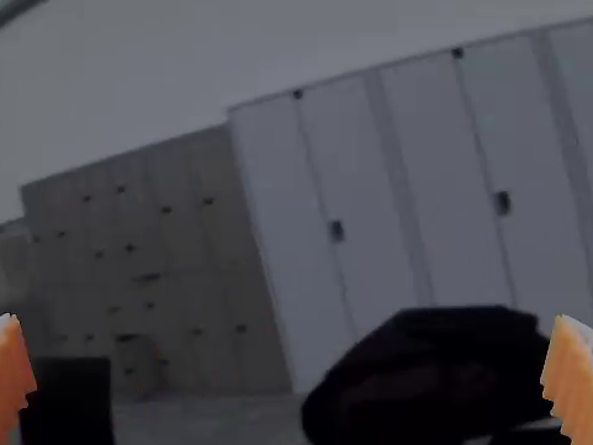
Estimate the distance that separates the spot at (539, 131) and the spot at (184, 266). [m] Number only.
2.39

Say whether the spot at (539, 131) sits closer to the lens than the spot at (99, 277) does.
yes

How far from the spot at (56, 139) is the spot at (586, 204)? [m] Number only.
3.81

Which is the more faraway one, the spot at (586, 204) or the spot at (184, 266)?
spot at (184, 266)

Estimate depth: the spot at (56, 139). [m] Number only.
4.95

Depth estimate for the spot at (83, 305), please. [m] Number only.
4.88

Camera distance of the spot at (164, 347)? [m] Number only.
4.56

